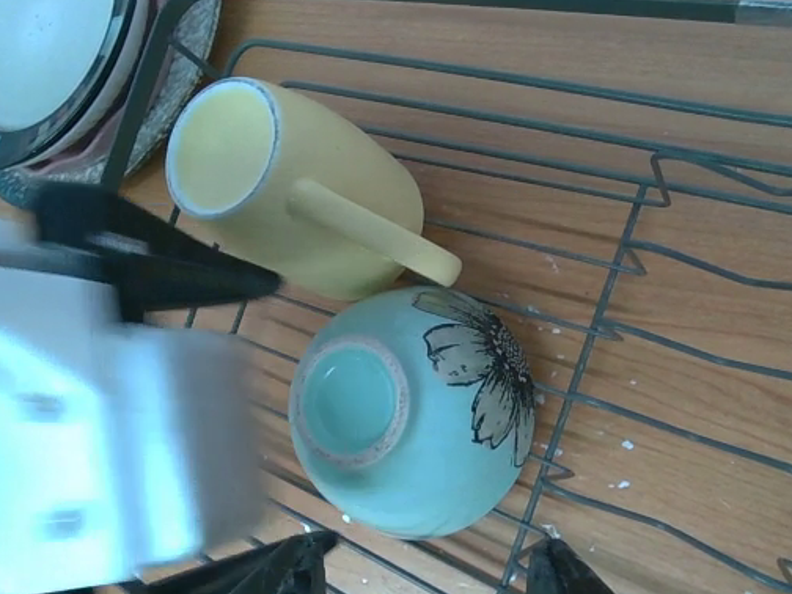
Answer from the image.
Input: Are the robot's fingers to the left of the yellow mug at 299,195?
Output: nope
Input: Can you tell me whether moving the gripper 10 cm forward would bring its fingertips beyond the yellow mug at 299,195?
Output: nope
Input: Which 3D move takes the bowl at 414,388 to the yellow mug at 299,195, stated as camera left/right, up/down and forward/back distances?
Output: left by 4.3 cm / up by 7.3 cm / back by 0.9 cm
